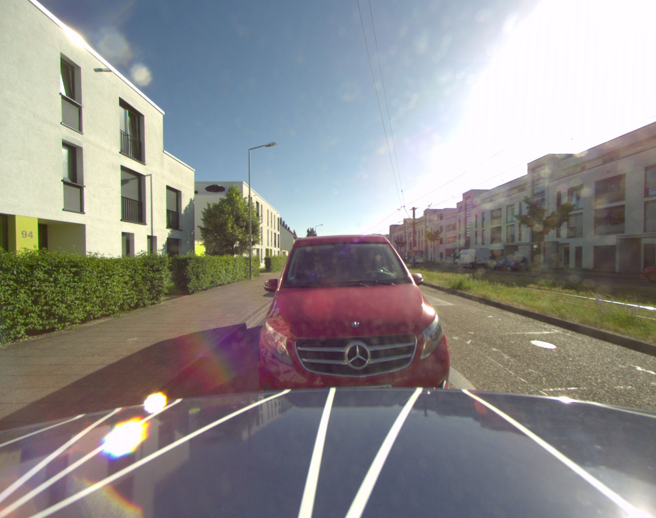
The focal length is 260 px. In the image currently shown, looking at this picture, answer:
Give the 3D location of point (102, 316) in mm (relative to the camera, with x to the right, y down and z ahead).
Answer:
(-5205, 1325, 6044)

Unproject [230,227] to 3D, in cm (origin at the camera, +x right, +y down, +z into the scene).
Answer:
(-612, -197, 1635)

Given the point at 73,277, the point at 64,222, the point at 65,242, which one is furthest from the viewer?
the point at 65,242

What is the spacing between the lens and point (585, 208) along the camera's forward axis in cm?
2482

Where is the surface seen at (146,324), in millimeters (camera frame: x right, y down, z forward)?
(-4208, 1537, 6057)

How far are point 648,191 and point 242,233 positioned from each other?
3232 cm

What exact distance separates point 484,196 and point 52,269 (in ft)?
168

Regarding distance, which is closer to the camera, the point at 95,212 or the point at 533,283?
the point at 95,212

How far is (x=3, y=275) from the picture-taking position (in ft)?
13.6

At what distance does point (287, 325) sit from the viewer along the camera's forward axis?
242 centimetres

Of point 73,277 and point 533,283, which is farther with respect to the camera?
point 533,283

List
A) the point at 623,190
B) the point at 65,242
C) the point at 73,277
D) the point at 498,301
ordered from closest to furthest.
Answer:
the point at 73,277, the point at 498,301, the point at 65,242, the point at 623,190

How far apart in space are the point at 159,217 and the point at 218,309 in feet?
28.1

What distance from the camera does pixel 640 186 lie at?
67.0 ft

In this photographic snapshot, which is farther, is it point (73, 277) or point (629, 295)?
point (629, 295)

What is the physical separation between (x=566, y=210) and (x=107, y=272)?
3026cm

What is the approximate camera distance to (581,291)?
34.2ft

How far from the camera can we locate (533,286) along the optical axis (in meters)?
12.4

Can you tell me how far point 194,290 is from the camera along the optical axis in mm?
10140

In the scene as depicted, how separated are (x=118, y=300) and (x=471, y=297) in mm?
10395

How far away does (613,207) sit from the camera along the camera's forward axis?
22.5 m

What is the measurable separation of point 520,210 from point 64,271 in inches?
1670

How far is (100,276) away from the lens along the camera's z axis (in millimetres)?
5903
